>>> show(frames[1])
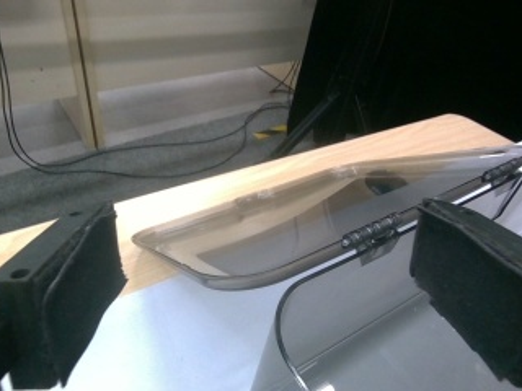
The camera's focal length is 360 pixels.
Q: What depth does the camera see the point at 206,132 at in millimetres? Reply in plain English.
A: 1593 mm.
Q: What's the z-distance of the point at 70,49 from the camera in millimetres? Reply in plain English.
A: The point at 70,49 sits about 1075 mm away.
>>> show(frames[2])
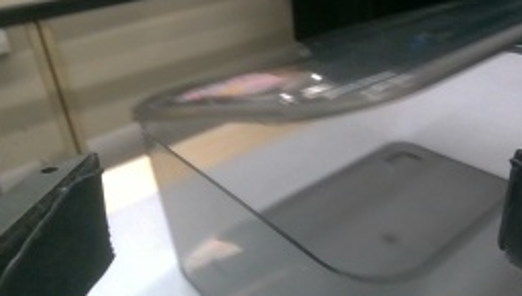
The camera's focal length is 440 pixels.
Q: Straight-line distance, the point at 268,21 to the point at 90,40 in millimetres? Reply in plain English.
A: About 701 mm.
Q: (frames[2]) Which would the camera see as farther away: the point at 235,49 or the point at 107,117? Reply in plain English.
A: Probably the point at 235,49.
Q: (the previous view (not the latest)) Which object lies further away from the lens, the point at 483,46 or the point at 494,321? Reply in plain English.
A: The more distant is the point at 483,46.
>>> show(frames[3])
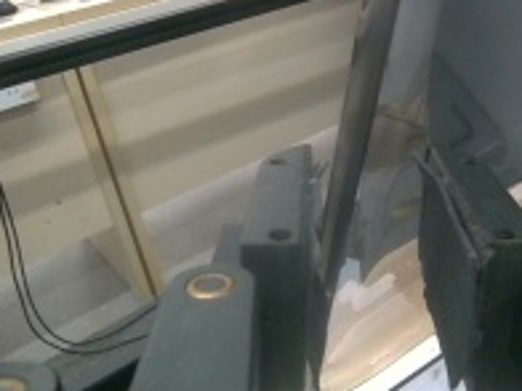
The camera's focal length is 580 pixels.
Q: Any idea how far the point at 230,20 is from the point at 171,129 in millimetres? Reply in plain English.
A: The distance is about 479 mm.
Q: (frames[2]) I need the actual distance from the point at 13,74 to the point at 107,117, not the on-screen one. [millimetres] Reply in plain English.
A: I get 322 mm.
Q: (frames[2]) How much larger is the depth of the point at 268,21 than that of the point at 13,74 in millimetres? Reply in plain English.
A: Roughly 517 mm.
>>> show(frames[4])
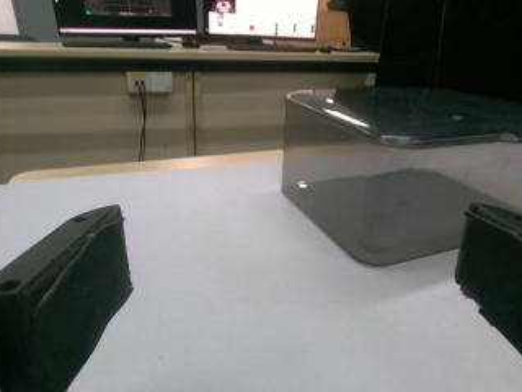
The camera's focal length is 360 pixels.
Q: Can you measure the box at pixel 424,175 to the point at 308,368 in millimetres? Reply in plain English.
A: Looks like 149 mm.
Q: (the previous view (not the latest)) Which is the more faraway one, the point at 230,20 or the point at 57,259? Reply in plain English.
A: The point at 57,259 is the farther one.
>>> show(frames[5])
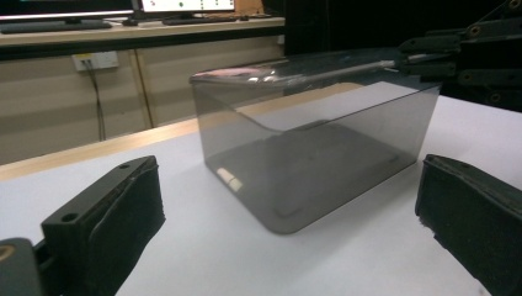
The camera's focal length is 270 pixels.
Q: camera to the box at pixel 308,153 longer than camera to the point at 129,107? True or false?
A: false
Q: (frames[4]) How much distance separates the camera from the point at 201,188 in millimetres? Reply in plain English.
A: Somewhere near 387 mm.
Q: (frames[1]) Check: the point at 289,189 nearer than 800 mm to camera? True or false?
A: true
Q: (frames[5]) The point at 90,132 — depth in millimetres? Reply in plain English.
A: I'd say 1297 mm.
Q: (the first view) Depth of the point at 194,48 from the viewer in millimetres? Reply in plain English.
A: 1353 mm.
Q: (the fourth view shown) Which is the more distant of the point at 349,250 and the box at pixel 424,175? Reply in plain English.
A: It's the point at 349,250.
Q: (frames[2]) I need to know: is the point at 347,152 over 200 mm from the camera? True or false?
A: true
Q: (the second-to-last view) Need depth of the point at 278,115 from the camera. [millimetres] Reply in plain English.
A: Maybe 1698 mm.
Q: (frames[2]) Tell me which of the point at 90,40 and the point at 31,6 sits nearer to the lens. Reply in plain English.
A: Looks like the point at 31,6.
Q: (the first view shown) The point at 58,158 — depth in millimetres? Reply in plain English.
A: It's 1281 mm away.
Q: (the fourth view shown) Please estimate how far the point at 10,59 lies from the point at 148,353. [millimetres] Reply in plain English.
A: The distance is about 1356 mm.
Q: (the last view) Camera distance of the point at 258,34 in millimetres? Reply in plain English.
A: It's about 1241 mm away.
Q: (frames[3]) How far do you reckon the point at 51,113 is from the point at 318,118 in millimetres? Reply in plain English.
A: Roughly 708 mm in a straight line.
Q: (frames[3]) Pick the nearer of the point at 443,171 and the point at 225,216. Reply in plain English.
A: The point at 443,171 is nearer the lens.
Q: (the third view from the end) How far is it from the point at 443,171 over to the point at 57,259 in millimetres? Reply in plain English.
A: About 1757 mm, straight-line.
